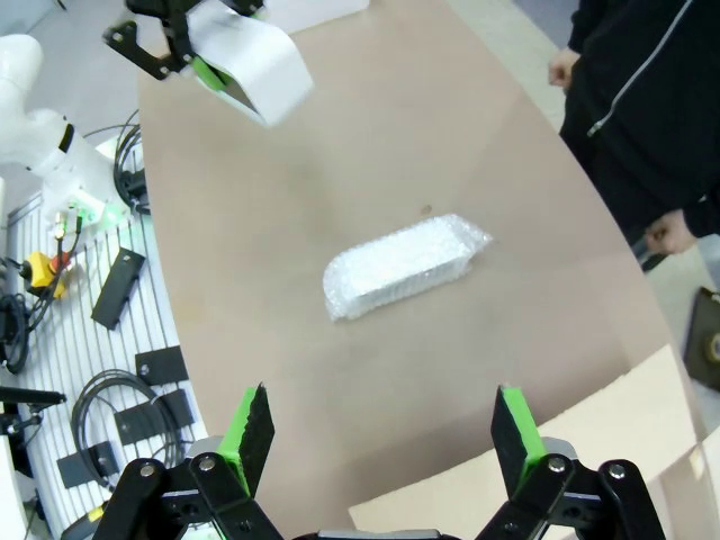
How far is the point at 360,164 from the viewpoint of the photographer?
0.537 meters

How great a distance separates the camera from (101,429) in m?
0.598

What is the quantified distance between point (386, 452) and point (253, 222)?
33.3 centimetres

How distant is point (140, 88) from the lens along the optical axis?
63.3 cm

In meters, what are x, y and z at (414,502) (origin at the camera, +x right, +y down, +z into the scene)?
(0.044, 0.184, 0.300)

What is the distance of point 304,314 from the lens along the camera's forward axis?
0.483 metres

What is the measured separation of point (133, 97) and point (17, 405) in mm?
1798

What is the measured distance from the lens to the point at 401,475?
0.419m

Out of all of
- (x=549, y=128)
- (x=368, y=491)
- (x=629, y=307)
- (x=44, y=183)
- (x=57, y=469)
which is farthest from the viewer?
(x=44, y=183)

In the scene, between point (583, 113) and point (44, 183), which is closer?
point (583, 113)

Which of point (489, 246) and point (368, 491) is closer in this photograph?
point (368, 491)

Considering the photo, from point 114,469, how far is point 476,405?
60.4 centimetres

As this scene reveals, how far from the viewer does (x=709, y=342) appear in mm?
1259

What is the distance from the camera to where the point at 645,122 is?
0.455 m

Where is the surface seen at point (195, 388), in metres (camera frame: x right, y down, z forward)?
(-0.205, 0.136, 0.467)

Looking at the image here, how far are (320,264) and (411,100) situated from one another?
0.285 metres

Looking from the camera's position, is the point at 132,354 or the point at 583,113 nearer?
the point at 583,113

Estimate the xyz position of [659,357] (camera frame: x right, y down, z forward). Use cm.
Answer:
(28.9, 7.5, 31.5)

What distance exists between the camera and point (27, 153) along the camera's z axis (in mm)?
505

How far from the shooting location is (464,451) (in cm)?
42.0

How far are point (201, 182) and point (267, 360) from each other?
10.94 inches

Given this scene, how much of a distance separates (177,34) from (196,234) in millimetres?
336

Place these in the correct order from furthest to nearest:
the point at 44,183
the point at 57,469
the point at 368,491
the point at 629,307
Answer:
the point at 44,183, the point at 57,469, the point at 629,307, the point at 368,491
